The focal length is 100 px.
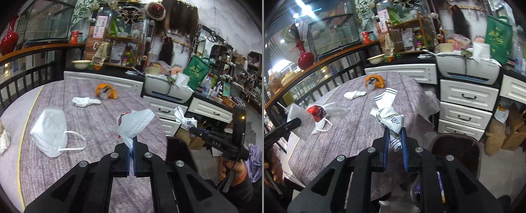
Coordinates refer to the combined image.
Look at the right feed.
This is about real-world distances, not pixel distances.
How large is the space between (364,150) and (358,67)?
1.79 meters

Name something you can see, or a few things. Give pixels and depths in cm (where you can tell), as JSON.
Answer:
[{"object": "printer", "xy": [467, 68], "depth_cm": 42.6}, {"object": "dark railing", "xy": [313, 90], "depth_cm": 109.9}, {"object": "crumpled white printed wrapper", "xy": [390, 118], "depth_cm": 12.1}, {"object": "red vase", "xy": [305, 59]}, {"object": "dark brown bin", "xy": [457, 147], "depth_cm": 35.7}]

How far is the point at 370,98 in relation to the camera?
388 millimetres

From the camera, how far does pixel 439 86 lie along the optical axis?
0.66 meters

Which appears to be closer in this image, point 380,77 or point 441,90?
point 380,77

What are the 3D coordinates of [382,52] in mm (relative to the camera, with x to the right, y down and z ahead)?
(-166, -682, 1162)

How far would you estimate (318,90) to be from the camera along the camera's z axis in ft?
3.83

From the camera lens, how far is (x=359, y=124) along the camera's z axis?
0.28m

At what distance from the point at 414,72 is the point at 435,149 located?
0.55 m

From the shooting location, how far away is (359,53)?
1464 mm

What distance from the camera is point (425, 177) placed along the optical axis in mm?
49

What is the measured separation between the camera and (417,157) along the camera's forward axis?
0.241ft

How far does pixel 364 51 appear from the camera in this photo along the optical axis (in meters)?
1.38

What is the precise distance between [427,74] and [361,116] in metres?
0.54

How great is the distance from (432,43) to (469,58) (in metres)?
0.52

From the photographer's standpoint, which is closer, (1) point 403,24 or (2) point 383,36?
(1) point 403,24

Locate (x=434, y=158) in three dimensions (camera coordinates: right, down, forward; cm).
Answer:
(3.0, 4.1, 6.6)

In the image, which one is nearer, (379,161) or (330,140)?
(379,161)
